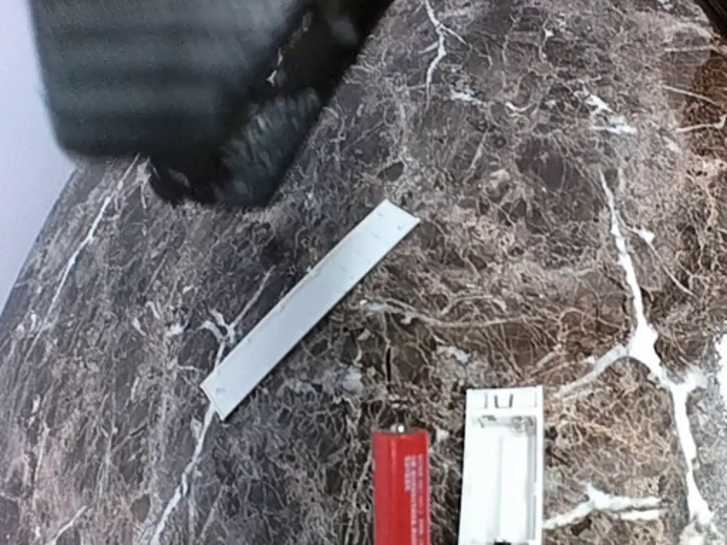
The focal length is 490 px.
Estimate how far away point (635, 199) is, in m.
0.222
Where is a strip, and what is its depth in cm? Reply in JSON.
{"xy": [387, 224], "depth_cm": 26.7}
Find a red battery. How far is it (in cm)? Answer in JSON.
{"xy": [400, 450], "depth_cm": 8.2}
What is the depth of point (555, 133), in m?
0.261
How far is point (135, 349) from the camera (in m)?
0.298
